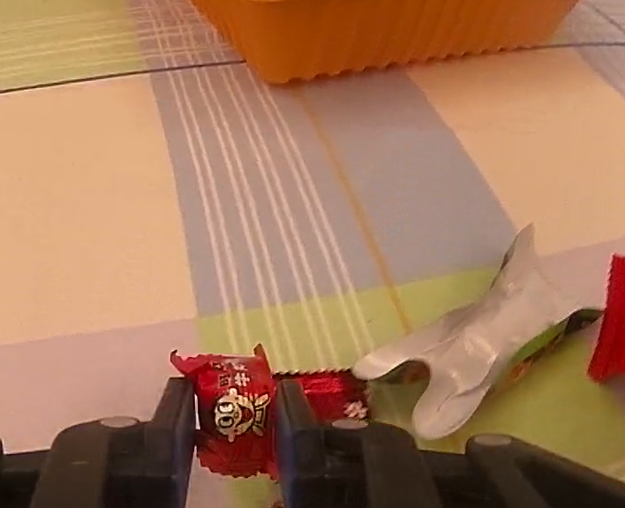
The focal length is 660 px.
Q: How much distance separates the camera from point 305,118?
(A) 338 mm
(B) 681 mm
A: A
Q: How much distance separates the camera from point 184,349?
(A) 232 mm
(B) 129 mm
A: A
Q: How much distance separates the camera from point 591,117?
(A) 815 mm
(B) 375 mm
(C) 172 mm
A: B
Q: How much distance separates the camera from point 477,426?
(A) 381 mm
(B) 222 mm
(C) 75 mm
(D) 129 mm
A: B
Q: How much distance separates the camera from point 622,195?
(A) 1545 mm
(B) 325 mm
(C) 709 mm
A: B
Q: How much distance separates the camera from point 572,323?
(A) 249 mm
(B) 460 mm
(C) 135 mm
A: A
